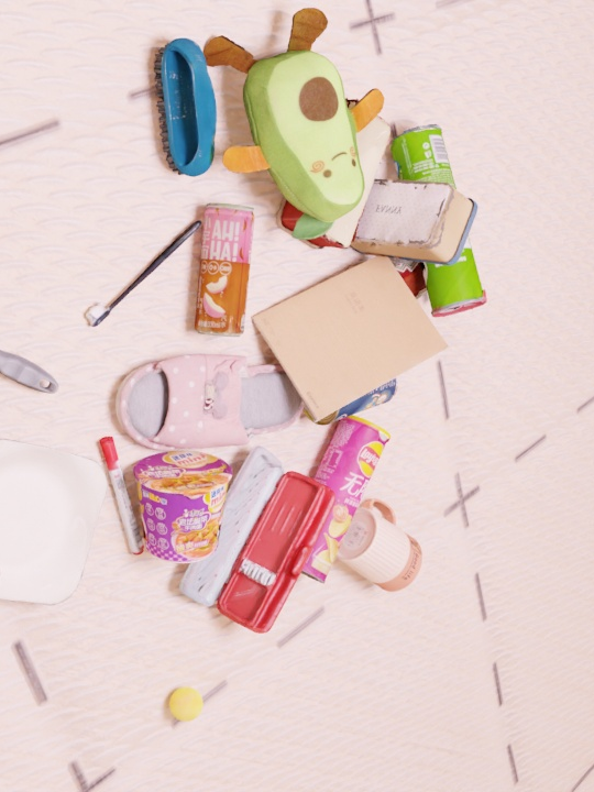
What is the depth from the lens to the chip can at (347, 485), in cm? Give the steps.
Edge pixels: (370, 422), (303, 574)
Physical span across the view ≈ 21.4 cm
Span in pixels = √((370 − 303)² + (574 − 422)²) = 166 px
Focal length ≈ 1010 px
Depth = focal length × physical span / span in pixels = 1010 × 21.4 / 166 = 130.2 cm
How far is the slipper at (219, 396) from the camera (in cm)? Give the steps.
Edge pixels: (114, 405), (300, 399)
Physical span across the view ≈ 21.8 cm
Span in pixels = √((300 − 114)² + (405 − 399)²) = 186 px
Depth = focal length × physical span / span in pixels = 1010 × 21.8 / 186 = 118.4 cm
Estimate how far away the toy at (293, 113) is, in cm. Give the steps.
Edge pixels: (308, 8), (308, 241)
Physical span across the view ≈ 26.0 cm
Span in pixels = 241 − 8 = 233 px
Depth = focal length × physical span / span in pixels = 1010 × 26.0 / 233 = 112.7 cm
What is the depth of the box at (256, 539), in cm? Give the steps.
Edge pixels: (299, 473), (224, 616)
Physical span across the view ≈ 19.6 cm
Span in pixels = √((299 − 224)² + (616 − 473)²) = 161 px
Depth = focal length × physical span / span in pixels = 1010 × 19.6 / 161 = 123.0 cm
